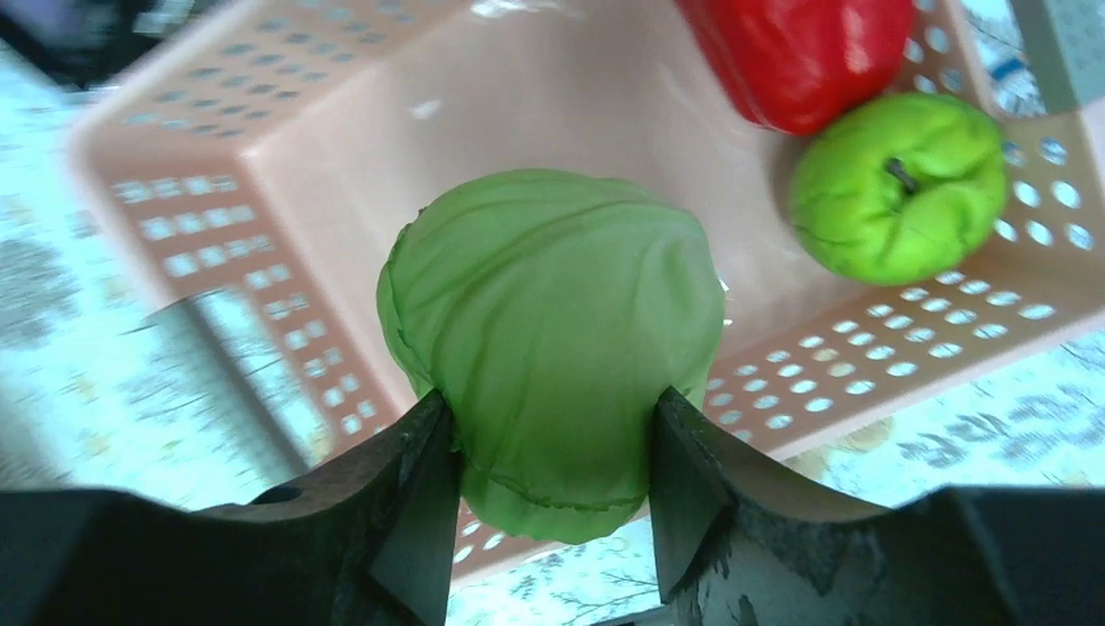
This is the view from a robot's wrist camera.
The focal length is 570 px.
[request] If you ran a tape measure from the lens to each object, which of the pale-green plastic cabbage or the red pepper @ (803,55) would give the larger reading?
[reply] the red pepper
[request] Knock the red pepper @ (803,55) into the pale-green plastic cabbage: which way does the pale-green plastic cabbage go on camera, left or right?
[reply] left
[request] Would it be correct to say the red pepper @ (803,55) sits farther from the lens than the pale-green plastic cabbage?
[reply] yes
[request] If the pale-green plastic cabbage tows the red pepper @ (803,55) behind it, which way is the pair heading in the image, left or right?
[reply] left
